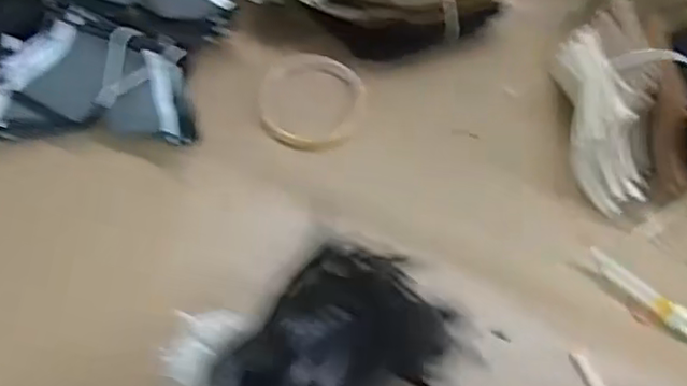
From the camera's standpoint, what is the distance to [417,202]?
0.547 m

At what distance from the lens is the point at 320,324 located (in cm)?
43.1

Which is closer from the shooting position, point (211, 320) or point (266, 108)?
point (211, 320)

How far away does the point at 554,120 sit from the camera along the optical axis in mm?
571

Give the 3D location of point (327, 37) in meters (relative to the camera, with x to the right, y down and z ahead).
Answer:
(-0.014, -0.139, 0.632)

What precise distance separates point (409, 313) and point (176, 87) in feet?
0.777

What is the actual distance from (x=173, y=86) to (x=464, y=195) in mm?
236

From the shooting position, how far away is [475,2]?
23.14 inches

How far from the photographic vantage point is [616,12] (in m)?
0.551

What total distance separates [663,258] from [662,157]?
7.5 centimetres

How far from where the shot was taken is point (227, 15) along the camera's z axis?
57.9 cm

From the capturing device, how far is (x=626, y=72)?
51.6 centimetres

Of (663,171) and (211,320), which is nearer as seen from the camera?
(211,320)

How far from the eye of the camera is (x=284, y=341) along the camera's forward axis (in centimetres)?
41.8

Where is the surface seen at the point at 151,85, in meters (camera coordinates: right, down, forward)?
(-0.143, -0.080, 0.523)

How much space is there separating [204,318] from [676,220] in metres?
0.357

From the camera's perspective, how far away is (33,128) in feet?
1.769

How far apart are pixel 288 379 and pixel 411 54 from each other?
315 mm

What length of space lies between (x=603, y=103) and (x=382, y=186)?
0.557 ft

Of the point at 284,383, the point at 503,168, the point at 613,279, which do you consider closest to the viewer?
the point at 284,383

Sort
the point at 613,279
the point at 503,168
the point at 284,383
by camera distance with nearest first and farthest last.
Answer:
1. the point at 284,383
2. the point at 613,279
3. the point at 503,168

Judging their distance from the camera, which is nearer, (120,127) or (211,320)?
(211,320)

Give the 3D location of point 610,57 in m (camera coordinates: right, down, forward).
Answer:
(0.196, -0.100, 0.528)
